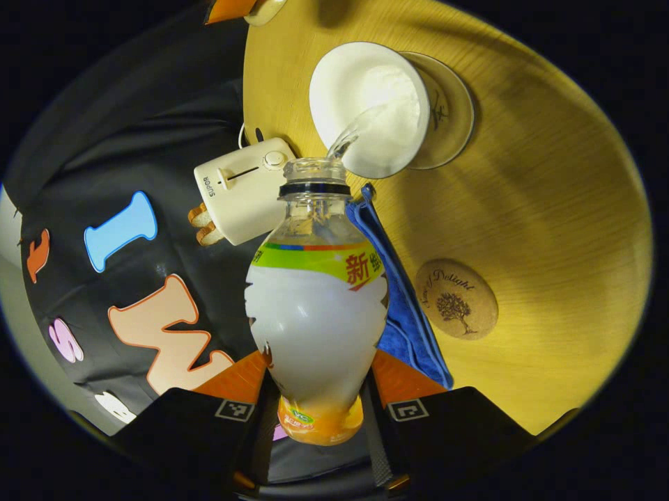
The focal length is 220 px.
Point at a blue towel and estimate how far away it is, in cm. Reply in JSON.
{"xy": [409, 343], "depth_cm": 27.1}
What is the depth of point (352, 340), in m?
0.084
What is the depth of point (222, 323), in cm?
56.9
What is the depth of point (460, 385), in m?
0.222
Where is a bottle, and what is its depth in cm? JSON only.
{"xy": [316, 293], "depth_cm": 8.1}
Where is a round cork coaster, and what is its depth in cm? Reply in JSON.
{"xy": [456, 296], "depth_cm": 18.2}
